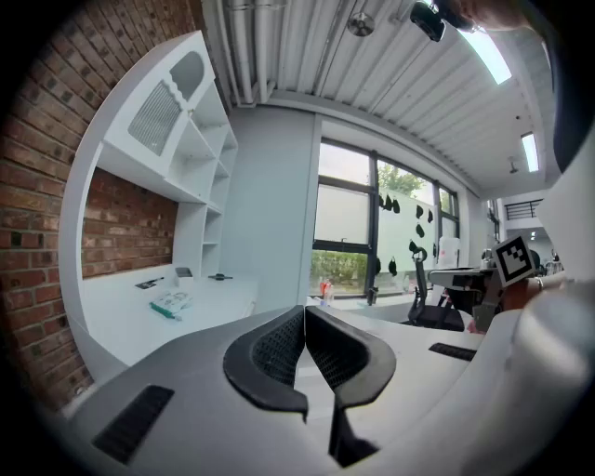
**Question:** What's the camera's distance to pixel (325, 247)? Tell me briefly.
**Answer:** 5.6 feet from the camera.

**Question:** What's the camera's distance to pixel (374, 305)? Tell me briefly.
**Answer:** 5.1 feet from the camera.

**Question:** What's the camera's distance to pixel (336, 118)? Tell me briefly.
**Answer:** 5.0 feet from the camera.

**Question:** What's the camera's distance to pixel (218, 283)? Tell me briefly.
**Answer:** 2.7 feet from the camera.

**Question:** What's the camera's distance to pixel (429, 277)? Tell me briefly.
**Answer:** 6.8 feet from the camera.

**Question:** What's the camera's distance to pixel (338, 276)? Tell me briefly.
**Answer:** 5.9 feet from the camera.

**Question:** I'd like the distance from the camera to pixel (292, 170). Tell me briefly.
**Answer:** 4.6 feet, roughly.

